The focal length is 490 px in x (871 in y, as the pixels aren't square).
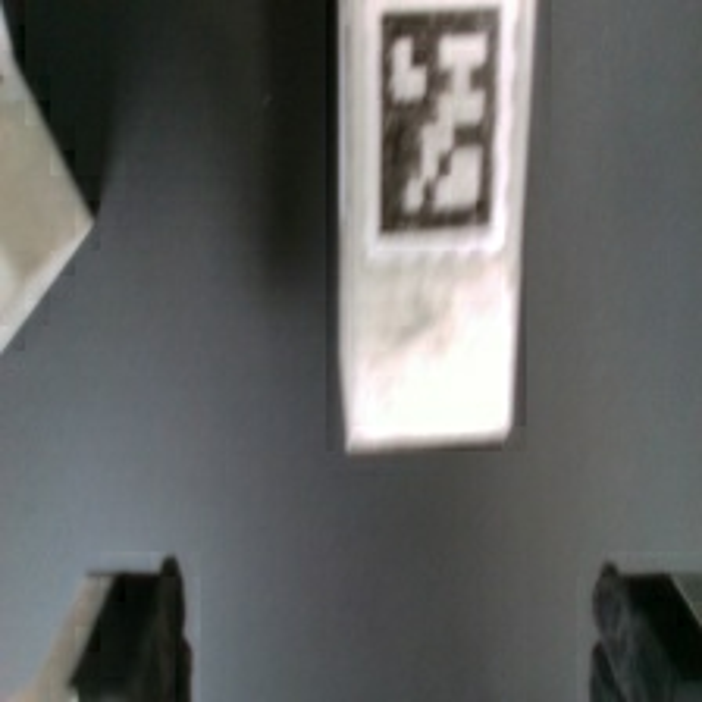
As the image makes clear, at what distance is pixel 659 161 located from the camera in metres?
0.12

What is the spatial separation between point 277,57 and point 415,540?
0.07m

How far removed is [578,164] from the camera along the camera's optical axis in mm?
116

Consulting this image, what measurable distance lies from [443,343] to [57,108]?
0.273 ft

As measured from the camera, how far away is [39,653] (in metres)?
0.12

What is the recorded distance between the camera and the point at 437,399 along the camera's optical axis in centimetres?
8.7

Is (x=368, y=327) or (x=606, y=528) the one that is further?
(x=606, y=528)

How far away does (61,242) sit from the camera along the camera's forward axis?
0.09 meters

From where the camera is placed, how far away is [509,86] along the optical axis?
0.261 feet

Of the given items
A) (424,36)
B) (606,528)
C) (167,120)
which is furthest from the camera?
(606,528)

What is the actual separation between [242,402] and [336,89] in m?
0.05

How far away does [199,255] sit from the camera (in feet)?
0.36

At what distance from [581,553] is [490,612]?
2.6 centimetres

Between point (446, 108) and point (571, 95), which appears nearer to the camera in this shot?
point (446, 108)

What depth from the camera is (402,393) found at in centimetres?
8.7

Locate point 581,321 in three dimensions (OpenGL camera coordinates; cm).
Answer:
(5.5, 0.3, -12.2)

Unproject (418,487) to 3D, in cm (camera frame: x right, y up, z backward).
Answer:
(1.6, -2.0, -12.6)

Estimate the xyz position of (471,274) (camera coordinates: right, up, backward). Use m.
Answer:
(0.020, 0.007, -0.084)

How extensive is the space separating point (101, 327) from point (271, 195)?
0.136 feet

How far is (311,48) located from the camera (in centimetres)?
10.6

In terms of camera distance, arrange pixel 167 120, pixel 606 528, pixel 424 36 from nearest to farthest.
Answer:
pixel 424 36, pixel 167 120, pixel 606 528

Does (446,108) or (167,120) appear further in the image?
(167,120)

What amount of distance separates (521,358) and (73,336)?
10.5cm
